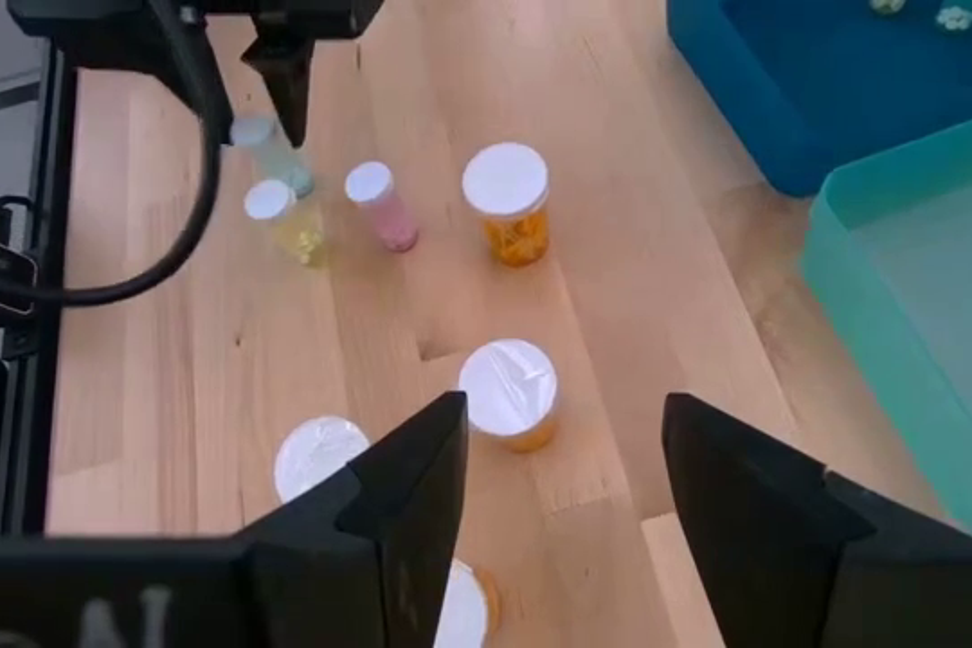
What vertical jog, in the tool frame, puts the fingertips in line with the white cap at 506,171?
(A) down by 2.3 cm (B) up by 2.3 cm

B

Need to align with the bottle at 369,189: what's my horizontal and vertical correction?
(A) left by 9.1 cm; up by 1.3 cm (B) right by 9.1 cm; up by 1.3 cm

A

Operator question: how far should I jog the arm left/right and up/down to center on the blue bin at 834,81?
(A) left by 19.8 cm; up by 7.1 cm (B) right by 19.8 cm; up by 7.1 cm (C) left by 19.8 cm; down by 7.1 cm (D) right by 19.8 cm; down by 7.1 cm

B

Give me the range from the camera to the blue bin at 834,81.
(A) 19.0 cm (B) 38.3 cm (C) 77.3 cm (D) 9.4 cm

B

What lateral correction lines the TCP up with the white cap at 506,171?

Left by 1.6 cm

